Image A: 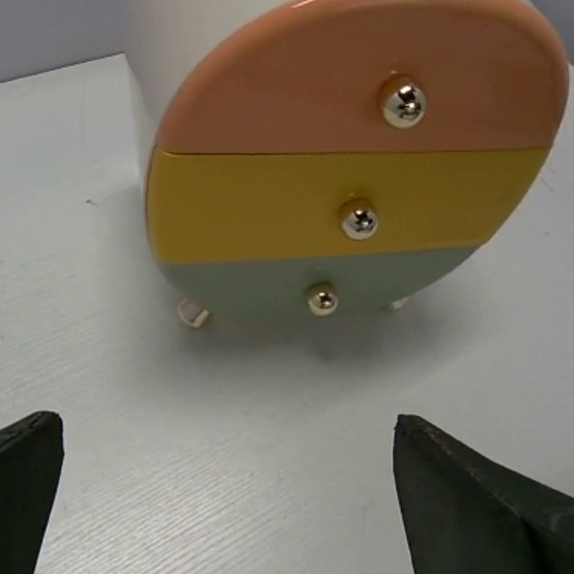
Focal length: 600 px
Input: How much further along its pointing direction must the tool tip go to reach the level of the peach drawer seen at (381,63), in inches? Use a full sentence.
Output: The along-axis distance from the fingertips to the peach drawer seen at (381,63) works out to 6.9 in.
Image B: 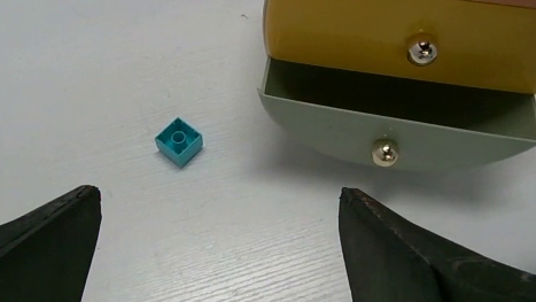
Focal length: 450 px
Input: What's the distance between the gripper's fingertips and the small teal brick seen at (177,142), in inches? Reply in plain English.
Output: Distance from the fingertips to the small teal brick seen at (177,142): 10.6 in.
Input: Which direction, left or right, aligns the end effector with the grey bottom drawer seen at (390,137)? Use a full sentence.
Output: With the gripper as reference, the grey bottom drawer seen at (390,137) sits to the right.
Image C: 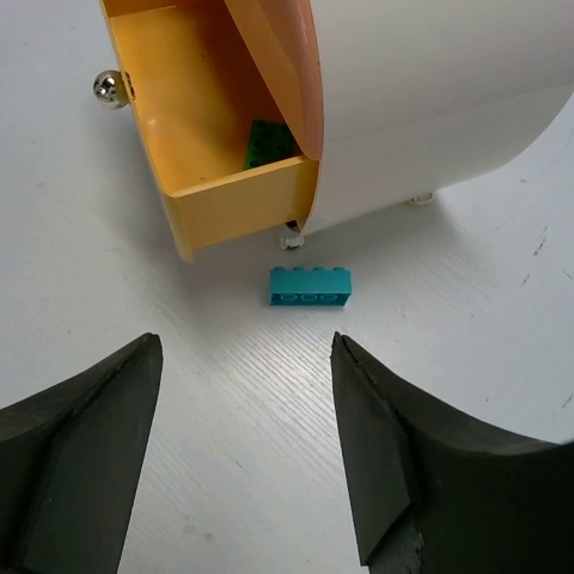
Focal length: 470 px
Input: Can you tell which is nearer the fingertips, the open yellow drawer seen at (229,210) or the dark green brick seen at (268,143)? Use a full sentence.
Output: Between the open yellow drawer seen at (229,210) and the dark green brick seen at (268,143), my fingertips are closest to the open yellow drawer.
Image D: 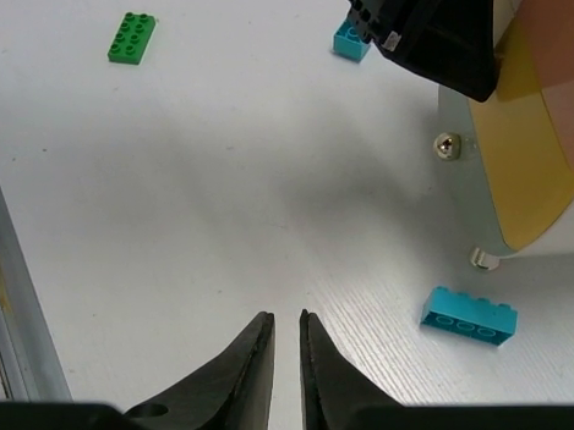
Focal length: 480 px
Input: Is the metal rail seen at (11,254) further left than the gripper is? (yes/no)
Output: yes
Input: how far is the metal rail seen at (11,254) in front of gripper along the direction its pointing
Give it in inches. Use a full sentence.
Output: The metal rail seen at (11,254) lies ahead of the gripper tips, along the gripper axis, by 7.3 in.
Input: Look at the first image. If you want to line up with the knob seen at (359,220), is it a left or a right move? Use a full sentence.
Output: The knob seen at (359,220) is positioned to the gripper's right.
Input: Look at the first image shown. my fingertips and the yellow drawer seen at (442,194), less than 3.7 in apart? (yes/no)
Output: no
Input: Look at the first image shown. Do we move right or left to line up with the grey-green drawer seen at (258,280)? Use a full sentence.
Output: Horizontally, the grey-green drawer seen at (258,280) is offset from the gripper to the right.
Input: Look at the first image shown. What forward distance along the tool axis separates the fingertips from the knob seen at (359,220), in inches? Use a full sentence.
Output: The forward offset of the knob seen at (359,220) from the gripper's fingertips along the approach axis is 7.3 in.
